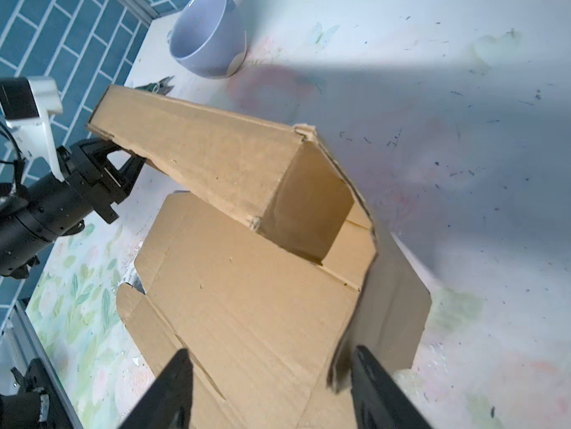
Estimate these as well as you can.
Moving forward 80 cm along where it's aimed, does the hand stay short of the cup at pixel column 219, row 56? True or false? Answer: False.
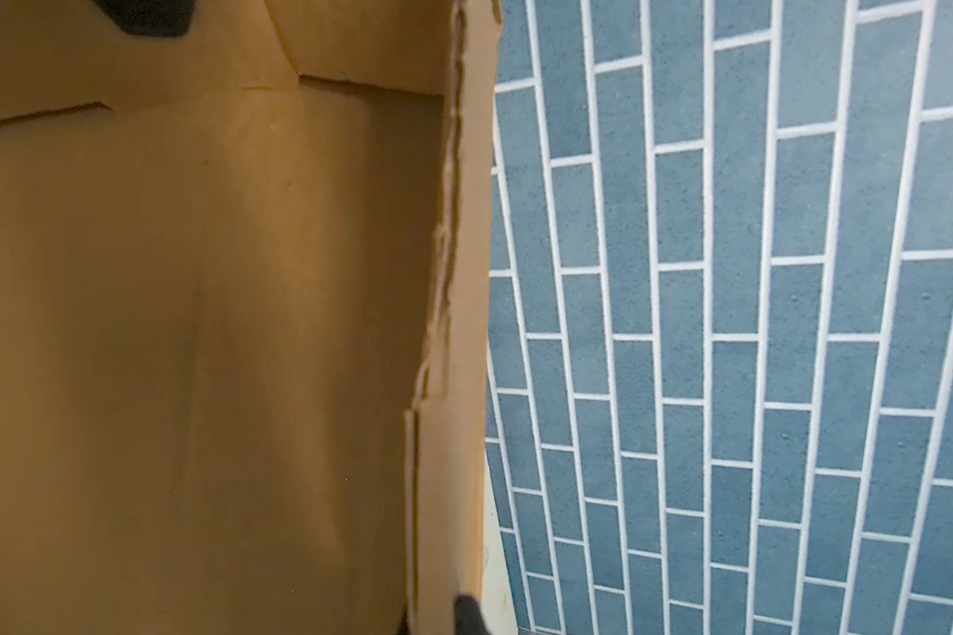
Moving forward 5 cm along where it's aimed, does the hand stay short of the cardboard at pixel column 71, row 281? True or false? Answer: True.
